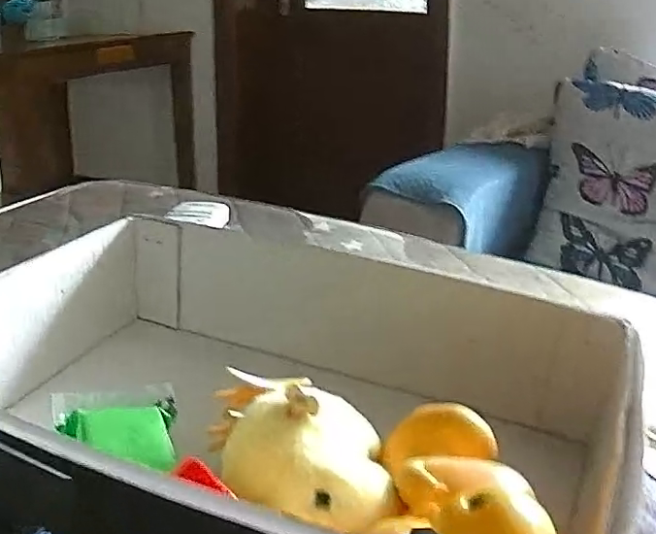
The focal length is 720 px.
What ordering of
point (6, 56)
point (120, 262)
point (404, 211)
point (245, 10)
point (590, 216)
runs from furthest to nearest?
point (245, 10)
point (6, 56)
point (590, 216)
point (404, 211)
point (120, 262)

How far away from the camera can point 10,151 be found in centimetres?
298.8

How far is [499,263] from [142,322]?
298mm

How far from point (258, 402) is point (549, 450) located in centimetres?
15.5

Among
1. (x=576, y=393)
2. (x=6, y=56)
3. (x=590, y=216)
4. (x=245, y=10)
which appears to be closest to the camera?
(x=576, y=393)

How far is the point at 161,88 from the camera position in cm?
259.0

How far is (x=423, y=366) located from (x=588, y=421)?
88 millimetres

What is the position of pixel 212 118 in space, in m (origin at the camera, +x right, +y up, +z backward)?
(-0.406, 0.539, -2.552)

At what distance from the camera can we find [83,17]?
2703mm

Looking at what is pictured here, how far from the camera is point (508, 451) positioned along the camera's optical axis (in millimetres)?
327

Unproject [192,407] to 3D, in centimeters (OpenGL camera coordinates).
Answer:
(-6.7, -6.9, -34.9)

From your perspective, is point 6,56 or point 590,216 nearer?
point 590,216

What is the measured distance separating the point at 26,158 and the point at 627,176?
244.5 centimetres

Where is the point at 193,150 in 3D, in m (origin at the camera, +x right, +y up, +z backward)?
(-0.488, 0.439, -2.631)

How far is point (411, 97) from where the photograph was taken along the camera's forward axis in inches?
89.84

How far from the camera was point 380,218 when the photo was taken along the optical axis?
4.449ft

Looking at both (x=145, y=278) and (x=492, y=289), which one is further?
(x=145, y=278)

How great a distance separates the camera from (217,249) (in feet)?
1.27

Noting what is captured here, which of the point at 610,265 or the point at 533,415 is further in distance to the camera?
the point at 610,265

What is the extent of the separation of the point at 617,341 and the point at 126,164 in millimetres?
2703

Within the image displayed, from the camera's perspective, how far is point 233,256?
385mm

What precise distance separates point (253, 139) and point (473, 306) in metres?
2.35

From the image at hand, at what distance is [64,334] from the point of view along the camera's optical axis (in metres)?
0.37
